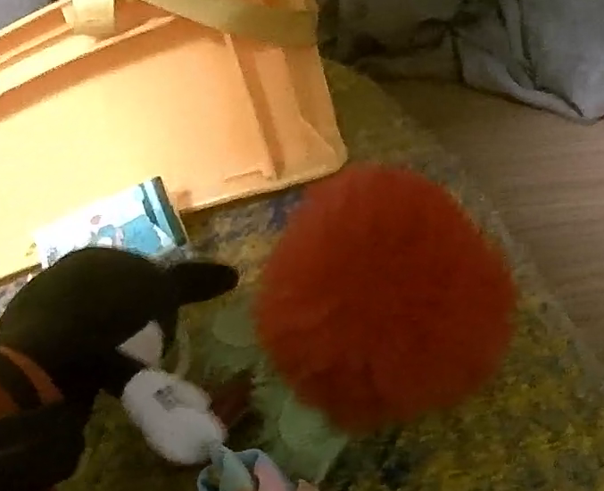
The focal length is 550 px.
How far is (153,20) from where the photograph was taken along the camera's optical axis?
24.2 cm

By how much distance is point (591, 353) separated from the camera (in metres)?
0.168

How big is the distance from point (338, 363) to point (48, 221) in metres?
0.237

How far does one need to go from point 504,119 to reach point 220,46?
19.7 cm

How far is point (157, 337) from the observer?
0.511ft

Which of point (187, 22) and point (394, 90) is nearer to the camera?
point (187, 22)

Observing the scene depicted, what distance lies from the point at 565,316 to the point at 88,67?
24.1 centimetres

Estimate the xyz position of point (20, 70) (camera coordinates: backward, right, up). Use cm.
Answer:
(-24.8, -13.8, 9.8)

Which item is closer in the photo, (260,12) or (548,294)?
(548,294)

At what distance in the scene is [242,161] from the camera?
300 millimetres

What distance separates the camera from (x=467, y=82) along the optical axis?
1.353ft

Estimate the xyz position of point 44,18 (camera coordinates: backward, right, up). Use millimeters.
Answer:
(-232, -119, 119)

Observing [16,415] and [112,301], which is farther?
[112,301]

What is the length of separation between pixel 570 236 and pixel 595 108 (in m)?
0.152

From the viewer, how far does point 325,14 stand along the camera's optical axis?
47.2 cm

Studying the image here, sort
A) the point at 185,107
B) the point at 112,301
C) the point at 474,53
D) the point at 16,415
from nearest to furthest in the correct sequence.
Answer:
1. the point at 16,415
2. the point at 112,301
3. the point at 185,107
4. the point at 474,53

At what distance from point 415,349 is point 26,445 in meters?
0.092

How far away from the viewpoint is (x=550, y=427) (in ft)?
0.481

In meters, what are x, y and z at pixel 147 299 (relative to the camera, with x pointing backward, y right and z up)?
(-0.162, -0.046, -0.015)

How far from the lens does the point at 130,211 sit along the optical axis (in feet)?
0.849

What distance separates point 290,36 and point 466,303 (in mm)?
187

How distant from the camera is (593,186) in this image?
0.266m

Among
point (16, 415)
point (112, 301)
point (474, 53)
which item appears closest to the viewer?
point (16, 415)
